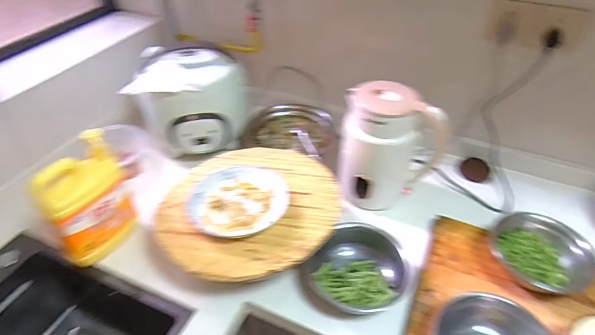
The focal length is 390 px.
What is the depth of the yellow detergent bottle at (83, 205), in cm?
74.0
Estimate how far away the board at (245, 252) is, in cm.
76.3
